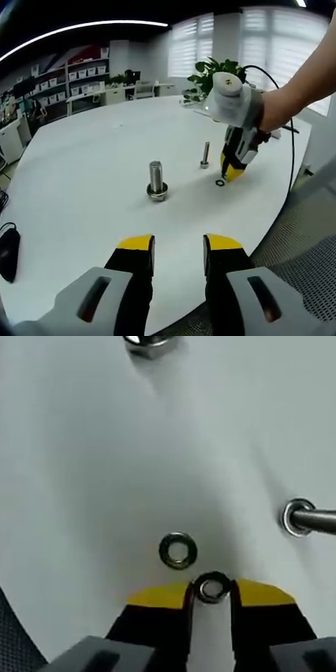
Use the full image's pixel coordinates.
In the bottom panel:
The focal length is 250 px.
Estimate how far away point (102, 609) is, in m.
0.120
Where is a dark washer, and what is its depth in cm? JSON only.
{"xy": [212, 587], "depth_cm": 12.1}
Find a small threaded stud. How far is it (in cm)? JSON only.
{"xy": [327, 519], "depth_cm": 8.6}
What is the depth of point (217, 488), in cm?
12.8
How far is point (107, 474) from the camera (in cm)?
12.8
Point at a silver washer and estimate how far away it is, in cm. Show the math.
Pixel: (177, 549)
Edges: (158, 551), (197, 551)
Apparent size = 197 - 158 = 39 px
Physical size: about 2.0 cm
Depth = focal length * physical size / apparent size = 250 * 2.0 / 39 = 12.8 cm
